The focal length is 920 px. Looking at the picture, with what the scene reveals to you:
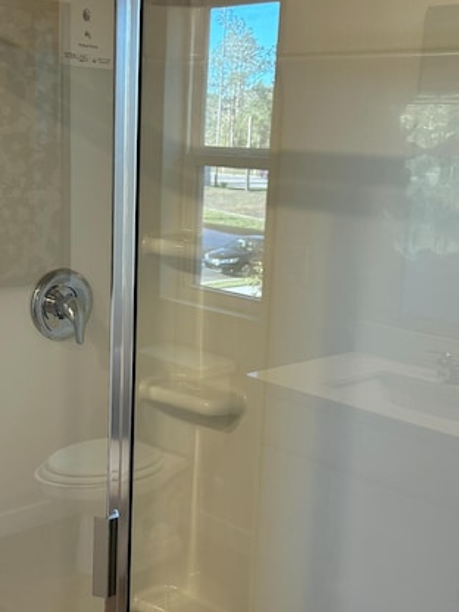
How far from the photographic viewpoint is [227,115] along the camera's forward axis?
7.16ft

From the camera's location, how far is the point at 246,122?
7.10 ft

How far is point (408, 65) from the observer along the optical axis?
1.86m

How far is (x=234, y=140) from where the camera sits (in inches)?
85.9

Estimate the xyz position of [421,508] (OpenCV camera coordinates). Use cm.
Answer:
(40, 42, 193)

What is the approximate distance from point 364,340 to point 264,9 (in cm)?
77

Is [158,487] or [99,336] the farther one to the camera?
[158,487]

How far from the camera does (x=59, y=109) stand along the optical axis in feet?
6.13

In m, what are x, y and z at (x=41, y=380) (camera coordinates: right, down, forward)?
(-0.42, 0.17, 2.02)

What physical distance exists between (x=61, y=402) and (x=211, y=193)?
2.01 feet

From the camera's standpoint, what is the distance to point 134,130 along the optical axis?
1.41m

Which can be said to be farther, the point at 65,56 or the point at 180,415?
the point at 180,415

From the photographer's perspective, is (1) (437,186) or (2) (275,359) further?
(2) (275,359)

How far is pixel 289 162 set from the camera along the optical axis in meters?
2.10

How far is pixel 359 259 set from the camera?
6.50ft

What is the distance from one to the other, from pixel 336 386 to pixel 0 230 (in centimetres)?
80

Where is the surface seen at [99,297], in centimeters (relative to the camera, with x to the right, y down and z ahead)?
(-26, -2, 180)

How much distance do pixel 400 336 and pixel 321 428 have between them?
300 millimetres

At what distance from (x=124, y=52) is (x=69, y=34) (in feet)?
1.11

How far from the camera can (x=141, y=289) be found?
1.65m

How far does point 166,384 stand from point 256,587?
22.7 inches
